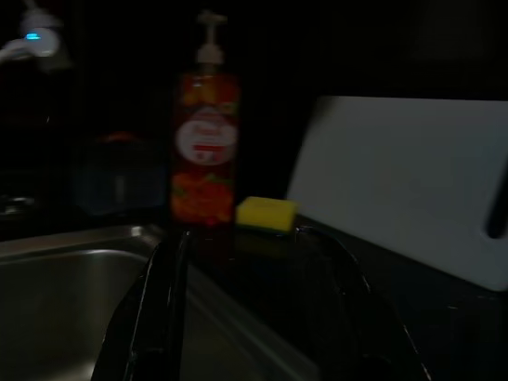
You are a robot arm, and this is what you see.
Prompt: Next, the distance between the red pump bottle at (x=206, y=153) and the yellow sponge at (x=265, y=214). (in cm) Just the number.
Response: 11.2

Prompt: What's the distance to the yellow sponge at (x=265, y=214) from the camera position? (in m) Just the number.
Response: 0.502

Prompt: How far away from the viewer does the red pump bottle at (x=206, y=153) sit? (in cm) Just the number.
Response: 48.8

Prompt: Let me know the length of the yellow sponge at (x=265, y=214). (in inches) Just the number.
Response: 3.1

